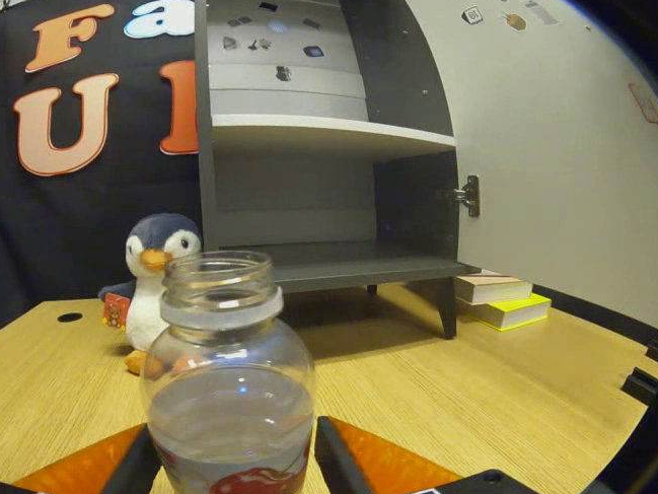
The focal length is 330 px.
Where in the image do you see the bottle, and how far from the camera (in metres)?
[231, 420], 0.089 metres

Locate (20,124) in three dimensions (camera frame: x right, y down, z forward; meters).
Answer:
(-0.777, -0.433, 0.521)

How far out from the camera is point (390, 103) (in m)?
0.59

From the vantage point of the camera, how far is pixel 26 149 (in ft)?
1.78

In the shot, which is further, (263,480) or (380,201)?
(380,201)

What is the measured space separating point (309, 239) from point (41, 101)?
0.84 meters

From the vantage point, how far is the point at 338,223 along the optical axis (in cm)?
66.4

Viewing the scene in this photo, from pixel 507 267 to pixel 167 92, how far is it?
83.1 centimetres

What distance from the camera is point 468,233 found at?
433mm

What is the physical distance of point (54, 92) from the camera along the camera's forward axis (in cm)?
54.9

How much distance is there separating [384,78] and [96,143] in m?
0.70

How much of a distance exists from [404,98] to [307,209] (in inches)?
12.51

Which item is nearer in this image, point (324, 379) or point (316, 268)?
point (324, 379)

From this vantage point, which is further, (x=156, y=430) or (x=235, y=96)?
(x=235, y=96)

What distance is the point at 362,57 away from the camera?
647mm

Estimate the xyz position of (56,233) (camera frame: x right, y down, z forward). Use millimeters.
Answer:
(-674, -61, 606)

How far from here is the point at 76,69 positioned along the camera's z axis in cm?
56.7

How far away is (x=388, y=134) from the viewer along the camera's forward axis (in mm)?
388
